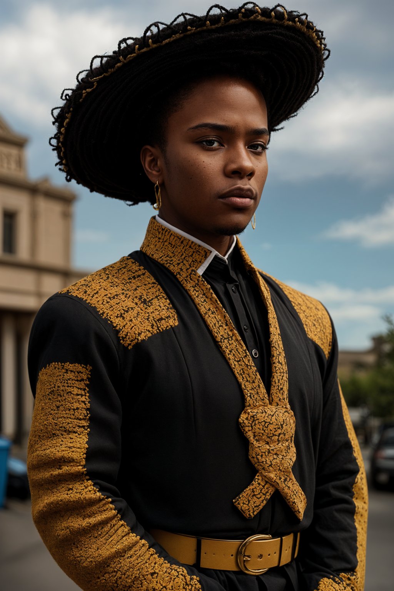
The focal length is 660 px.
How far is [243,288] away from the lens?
2127 millimetres

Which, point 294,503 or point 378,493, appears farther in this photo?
point 378,493

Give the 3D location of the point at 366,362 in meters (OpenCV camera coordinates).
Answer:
(18.21, 7.23, 70.62)

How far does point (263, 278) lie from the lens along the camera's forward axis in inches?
91.5

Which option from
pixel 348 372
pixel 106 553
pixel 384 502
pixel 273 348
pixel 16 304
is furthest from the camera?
pixel 348 372

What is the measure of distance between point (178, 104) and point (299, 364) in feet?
2.87

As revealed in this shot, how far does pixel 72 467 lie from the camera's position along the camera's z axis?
1.66 metres

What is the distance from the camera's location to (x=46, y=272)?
24.9 meters

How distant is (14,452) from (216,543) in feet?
74.7

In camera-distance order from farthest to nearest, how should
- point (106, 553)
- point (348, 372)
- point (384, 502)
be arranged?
point (348, 372)
point (384, 502)
point (106, 553)

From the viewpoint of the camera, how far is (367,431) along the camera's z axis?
3972 cm

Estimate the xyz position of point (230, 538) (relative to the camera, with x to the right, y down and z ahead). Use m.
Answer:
(0.09, 0.66, 1.79)

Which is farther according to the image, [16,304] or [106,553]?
[16,304]

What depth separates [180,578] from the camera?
1.67 m

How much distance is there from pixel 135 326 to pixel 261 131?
0.69 metres

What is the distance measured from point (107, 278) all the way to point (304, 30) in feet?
3.14

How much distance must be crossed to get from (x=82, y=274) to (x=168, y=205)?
80.2 feet

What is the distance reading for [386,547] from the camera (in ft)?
27.4

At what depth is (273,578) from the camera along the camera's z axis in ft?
6.05

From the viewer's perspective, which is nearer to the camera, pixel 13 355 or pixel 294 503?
pixel 294 503

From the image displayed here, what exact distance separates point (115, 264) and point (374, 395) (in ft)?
101

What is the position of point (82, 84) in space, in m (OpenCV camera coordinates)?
(-0.36, -0.67, 2.07)

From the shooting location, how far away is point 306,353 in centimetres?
214
